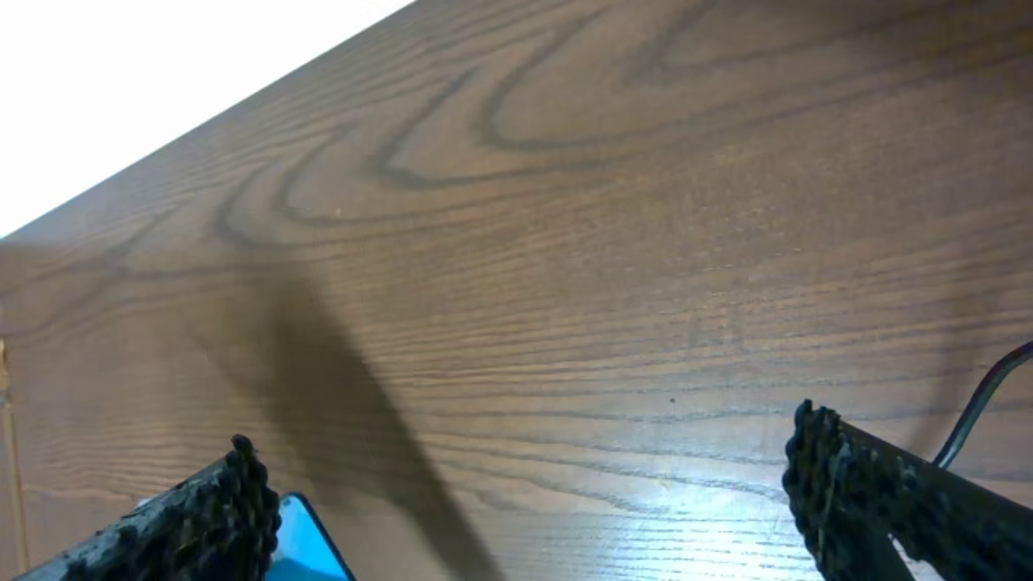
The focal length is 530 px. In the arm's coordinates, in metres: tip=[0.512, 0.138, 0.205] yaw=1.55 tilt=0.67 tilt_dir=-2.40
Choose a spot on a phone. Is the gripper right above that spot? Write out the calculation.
Phone: pixel (307, 555)
Where the gripper would land: (702, 366)
Offset right in the image ~ -0.208 m
Offset up in the image ~ -0.114 m
Image right, in the arm's axes = (cos(yaw), sin(yaw)) = (cos(1.55), sin(1.55)) = (0.021, 1.000)
Image up, in the arm's axes = (-sin(yaw), cos(yaw)) = (-1.000, 0.021)
Move = offset right * image right + offset up * image up = -0.208 * (0.021, 1.000) + (-0.114) * (-1.000, 0.021) = (0.110, -0.210) m
Goal = tip + move = (0.512, 0.138) + (0.110, -0.210) = (0.622, -0.072) m
Distance to move = sqrt(0.110**2 + (-0.210)**2) = 0.237 m
Lined up (within 0.02 m)? 0.237 >= 0.02, so no
